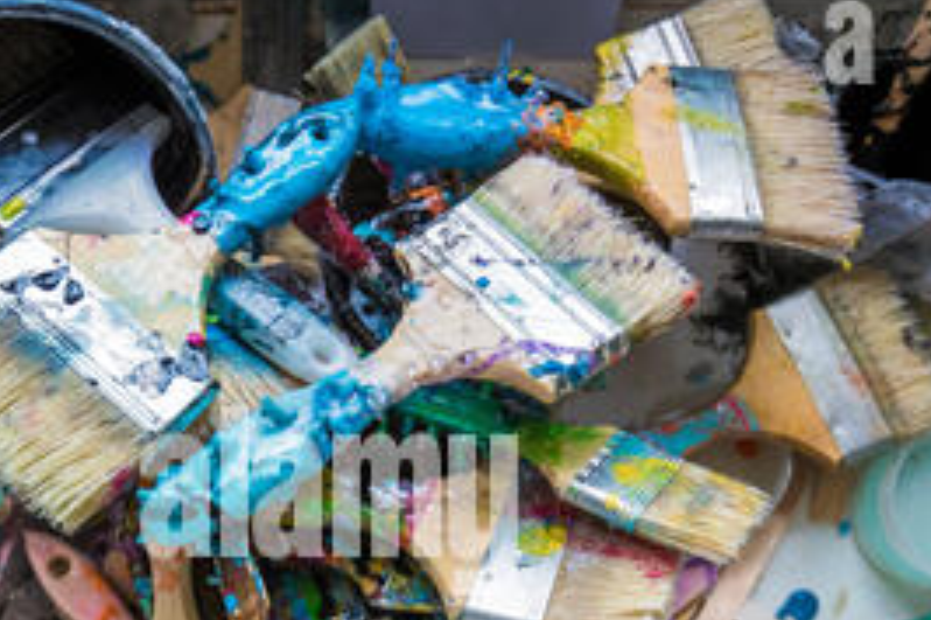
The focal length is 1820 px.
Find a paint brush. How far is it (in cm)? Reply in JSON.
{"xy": [460, 320], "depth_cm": 61.6}
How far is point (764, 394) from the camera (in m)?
0.737
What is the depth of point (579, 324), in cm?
61.7
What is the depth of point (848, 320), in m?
0.737
